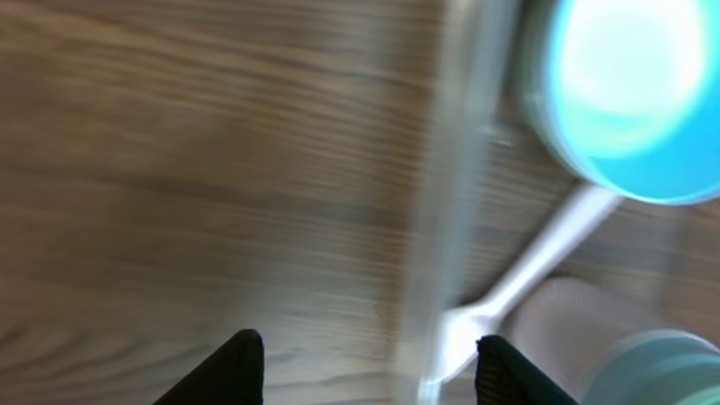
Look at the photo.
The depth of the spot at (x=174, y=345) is 258 millimetres.
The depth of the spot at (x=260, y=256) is 250 millimetres.
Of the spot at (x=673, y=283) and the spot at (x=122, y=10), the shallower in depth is the spot at (x=122, y=10).
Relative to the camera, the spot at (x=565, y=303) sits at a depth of 248 millimetres.
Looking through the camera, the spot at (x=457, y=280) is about 266 millimetres away.
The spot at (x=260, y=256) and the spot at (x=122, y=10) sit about 135 millimetres from each other.
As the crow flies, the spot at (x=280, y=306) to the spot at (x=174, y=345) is 61 millimetres.
